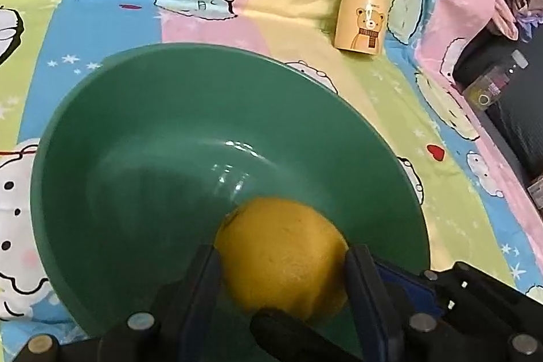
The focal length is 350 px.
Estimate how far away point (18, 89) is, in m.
0.213
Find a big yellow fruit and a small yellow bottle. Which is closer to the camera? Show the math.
Big yellow fruit: at (281, 251), depth: about 11.6 cm
Small yellow bottle: at (364, 5), depth: about 42.3 cm
Comparison: 11.6 < 42.3
Closer to the camera: big yellow fruit
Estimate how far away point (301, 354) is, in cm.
10.0
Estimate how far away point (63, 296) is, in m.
0.098
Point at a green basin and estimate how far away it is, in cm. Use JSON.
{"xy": [170, 137], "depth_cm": 23.0}
